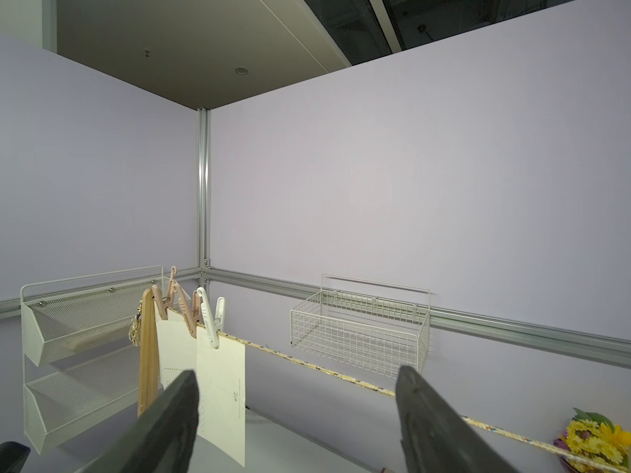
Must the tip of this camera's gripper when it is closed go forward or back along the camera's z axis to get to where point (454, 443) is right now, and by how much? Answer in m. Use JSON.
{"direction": "back", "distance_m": 0.030}

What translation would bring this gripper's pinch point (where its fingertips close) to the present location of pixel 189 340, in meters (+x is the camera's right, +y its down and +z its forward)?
(-0.174, 0.091, 0.275)

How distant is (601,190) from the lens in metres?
0.48

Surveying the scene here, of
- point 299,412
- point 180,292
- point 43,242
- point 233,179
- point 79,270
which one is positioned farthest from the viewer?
point 233,179

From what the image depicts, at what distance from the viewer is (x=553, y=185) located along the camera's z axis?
509 mm

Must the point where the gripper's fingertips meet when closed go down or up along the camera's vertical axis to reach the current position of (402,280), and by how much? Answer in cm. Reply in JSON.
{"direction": "down", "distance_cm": 4.7}

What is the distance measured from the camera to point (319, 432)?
2.526ft

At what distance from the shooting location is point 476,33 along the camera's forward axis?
0.55 metres

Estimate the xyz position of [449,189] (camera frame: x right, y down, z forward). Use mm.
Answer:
(280, -93, 584)

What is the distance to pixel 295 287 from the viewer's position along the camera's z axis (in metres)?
0.77

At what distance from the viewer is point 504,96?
0.53 m

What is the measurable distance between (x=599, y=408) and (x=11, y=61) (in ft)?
4.21

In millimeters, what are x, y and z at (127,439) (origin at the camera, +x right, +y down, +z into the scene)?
(-46, 46, 62)

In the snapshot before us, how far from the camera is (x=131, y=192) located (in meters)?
0.73

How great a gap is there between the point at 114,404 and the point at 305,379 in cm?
47.8

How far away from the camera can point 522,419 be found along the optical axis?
55.6cm

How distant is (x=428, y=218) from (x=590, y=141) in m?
0.27

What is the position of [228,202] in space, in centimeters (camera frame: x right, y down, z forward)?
(-30.6, -11.0, 90.0)

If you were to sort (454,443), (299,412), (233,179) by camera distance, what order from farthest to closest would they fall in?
(233,179)
(299,412)
(454,443)

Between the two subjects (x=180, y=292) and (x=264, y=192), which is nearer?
(x=180, y=292)

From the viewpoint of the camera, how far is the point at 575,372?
51.6cm

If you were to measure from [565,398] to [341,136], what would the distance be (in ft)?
2.18

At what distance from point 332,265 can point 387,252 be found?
14.9 centimetres

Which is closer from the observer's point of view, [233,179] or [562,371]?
[562,371]

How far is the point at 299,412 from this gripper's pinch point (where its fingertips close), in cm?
83.1

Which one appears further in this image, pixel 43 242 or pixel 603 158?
pixel 43 242

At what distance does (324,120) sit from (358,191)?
0.672ft
